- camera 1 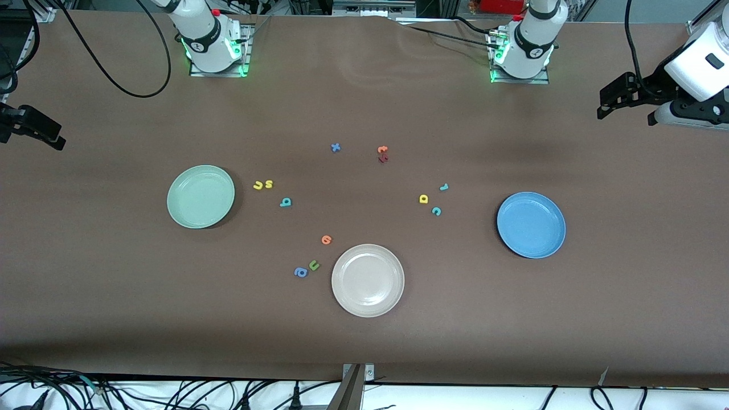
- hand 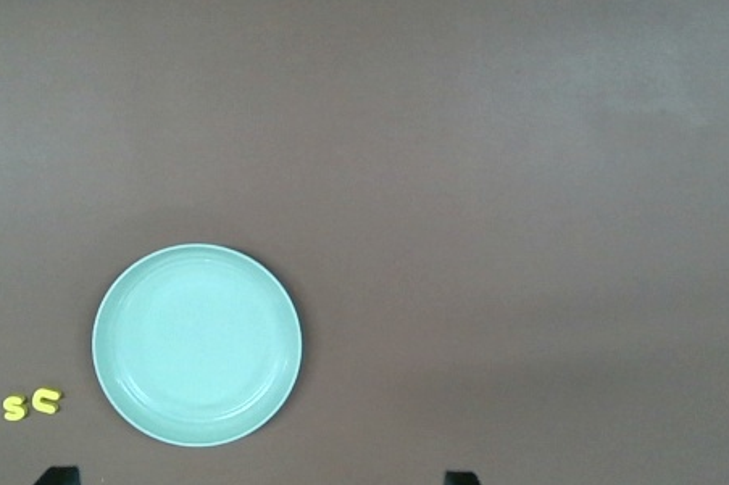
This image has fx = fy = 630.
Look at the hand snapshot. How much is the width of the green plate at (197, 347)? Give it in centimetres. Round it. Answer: I'd put it at 20 cm.
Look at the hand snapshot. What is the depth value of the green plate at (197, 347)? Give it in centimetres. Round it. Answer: Close to 62 cm.
